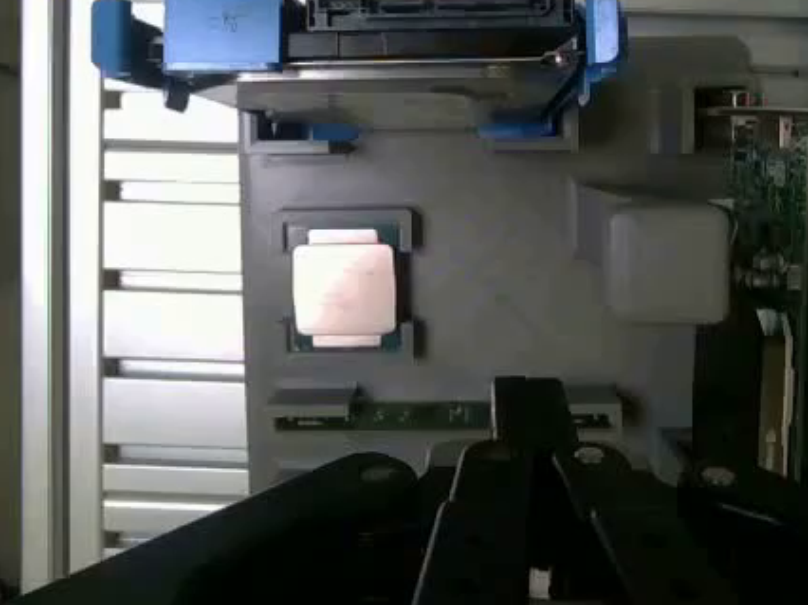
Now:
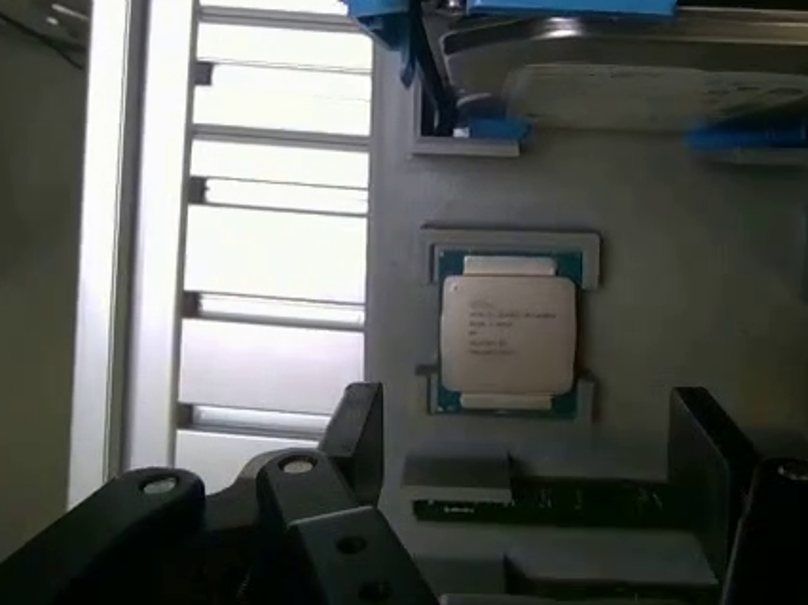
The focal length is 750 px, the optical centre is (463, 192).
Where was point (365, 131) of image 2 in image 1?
[235, 139]
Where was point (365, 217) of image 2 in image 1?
[239, 205]
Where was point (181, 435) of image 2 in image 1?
[108, 382]
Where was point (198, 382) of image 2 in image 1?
[120, 340]
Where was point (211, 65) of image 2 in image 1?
[119, 93]
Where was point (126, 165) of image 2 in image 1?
[55, 174]
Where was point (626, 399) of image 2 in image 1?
[446, 336]
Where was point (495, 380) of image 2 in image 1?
[337, 324]
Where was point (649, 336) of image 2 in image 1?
[460, 287]
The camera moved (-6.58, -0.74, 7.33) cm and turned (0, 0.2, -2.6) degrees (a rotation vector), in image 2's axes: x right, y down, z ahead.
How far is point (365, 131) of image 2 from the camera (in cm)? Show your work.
Same point in image 1: (235, 139)
Lens distortion: small
With the camera's turn undone = (235, 139) rotated by (0, -0.2, 2.6) degrees = (235, 129)
Disparity in x = 235 - 365 = -130 px
Pixels from centre = 235 - 463 = -228 px
Depth = (focal length * move right - pixels from centre * move ahead) / disparity = (750 * (-6.58) - (-228) * 7.33) / (-130) = (-4935 - (-1671.24)) / (-130) = -3263.76 / (-130) = 25.1 cm
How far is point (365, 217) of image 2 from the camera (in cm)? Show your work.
Same point in image 1: (239, 205)
Lens distortion: small
With the camera's turn undone = (239, 205) rotated by (0, -0.2, 2.6) degrees = (236, 195)
Disparity in x = 236 - 365 = -129 px
Pixels from centre = 236 - 463 = -227 px
Depth = (focal length * move right - pixels from centre * move ahead) / disparity = (750 * (-6.58) - (-227) * 7.33) / (-129) = (-4935 - (-1663.91)) / (-129) = -3271.09 / (-129) = 25.4 cm
